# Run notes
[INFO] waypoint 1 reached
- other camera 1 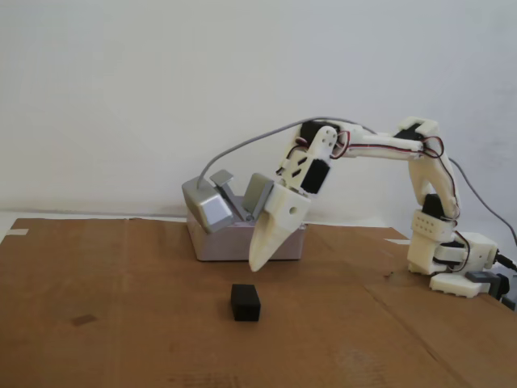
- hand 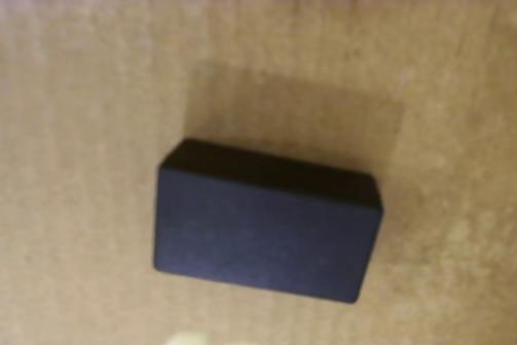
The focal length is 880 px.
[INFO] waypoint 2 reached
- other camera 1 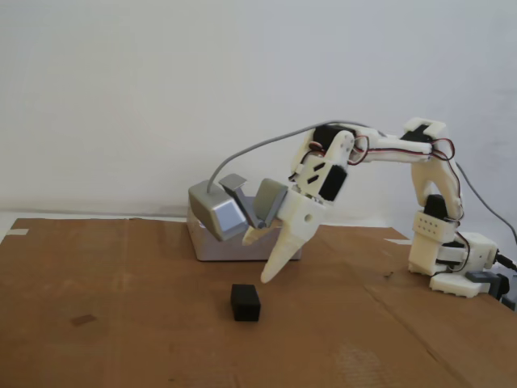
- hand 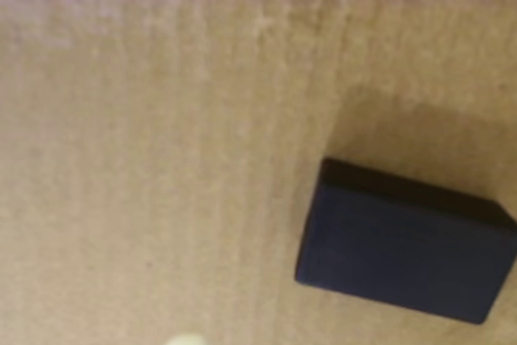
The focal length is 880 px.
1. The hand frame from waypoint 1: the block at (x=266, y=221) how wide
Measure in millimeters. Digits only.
22
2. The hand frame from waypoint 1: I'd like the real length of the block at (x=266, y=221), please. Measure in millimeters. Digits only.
34
